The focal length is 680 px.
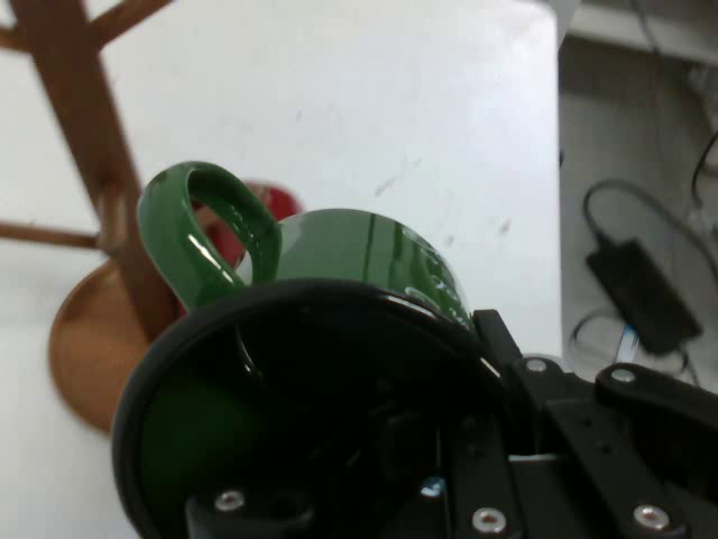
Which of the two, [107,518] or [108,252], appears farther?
[107,518]

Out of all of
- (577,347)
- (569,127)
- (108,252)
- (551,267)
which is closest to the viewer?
(108,252)

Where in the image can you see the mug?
(370, 264)

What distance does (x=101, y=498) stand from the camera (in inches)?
15.99

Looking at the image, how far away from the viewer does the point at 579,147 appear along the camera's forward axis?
4.126 ft

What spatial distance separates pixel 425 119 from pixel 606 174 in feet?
2.493

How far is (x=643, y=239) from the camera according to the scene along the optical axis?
116.4 cm

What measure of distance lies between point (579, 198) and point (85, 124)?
1.062 meters

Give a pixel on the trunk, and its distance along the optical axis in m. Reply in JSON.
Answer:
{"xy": [84, 147], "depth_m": 0.269}

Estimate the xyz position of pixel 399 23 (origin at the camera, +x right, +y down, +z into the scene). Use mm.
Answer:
(38, -232, 644)

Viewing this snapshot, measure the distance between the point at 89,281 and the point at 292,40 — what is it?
0.294m

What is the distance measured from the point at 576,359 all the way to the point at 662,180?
415 mm

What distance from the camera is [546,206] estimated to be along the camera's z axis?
0.540 meters

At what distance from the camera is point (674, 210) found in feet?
3.960

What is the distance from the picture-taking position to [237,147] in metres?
0.549

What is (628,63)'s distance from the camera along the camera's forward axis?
1384 mm

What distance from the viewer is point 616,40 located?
110.6 centimetres

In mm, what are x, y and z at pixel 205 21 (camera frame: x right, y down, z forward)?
(-139, -224, 620)

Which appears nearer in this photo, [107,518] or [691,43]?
[107,518]
